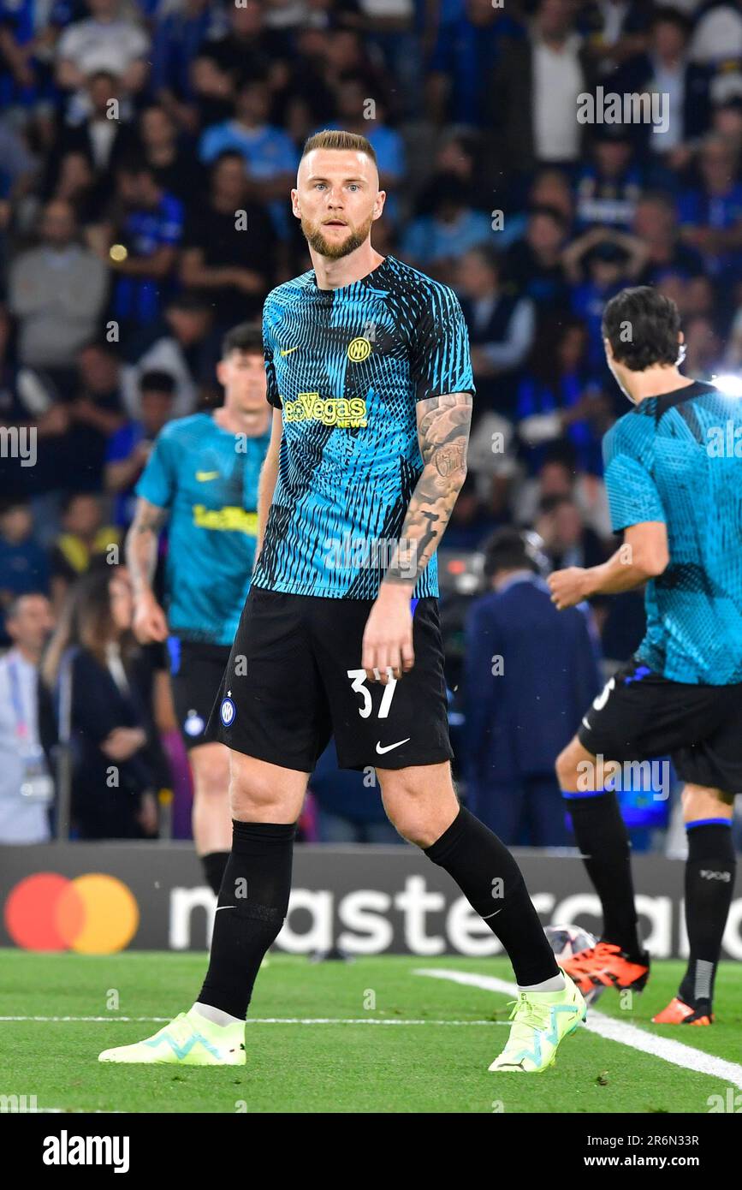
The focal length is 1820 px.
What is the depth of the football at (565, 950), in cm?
608.2
